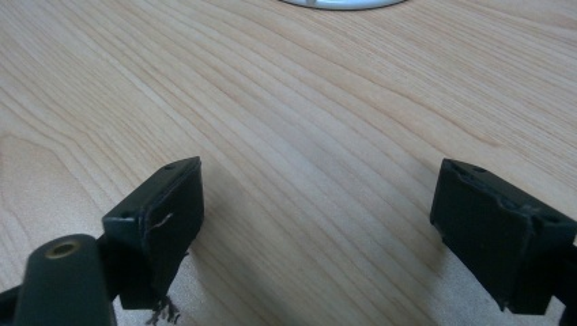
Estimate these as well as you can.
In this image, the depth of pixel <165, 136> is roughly 14.8 centimeters.
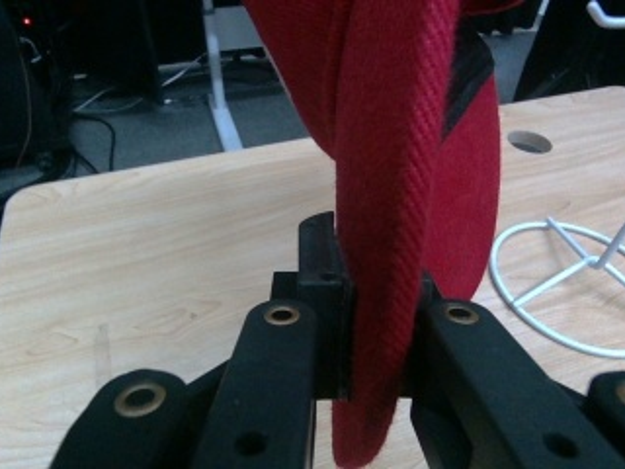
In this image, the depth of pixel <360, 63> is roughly 7.5 centimeters.
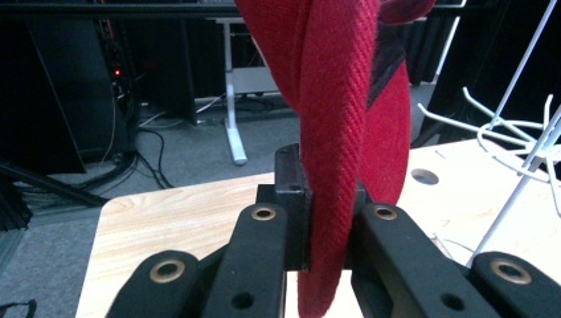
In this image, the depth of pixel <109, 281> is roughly 33.6 centimeters.
